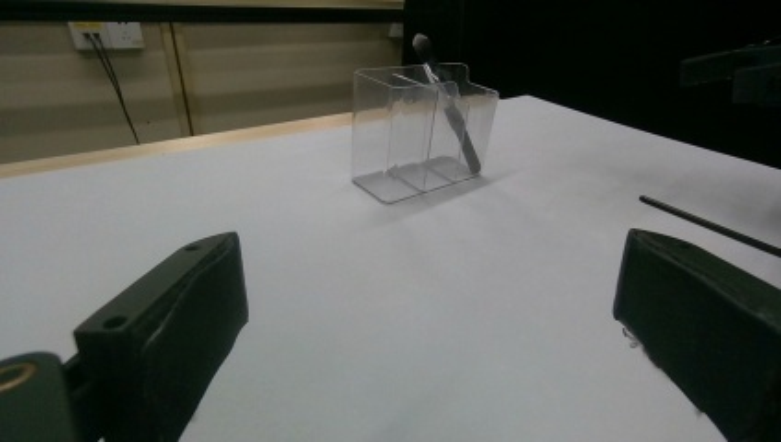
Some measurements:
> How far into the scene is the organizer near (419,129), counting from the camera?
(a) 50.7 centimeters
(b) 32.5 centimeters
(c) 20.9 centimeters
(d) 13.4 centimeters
(b)
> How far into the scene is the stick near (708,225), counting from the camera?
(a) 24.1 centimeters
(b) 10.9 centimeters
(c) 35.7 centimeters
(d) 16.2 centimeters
(c)
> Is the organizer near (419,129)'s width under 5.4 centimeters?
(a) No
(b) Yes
(a)
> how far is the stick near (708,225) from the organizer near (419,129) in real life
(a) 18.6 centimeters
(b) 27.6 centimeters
(b)
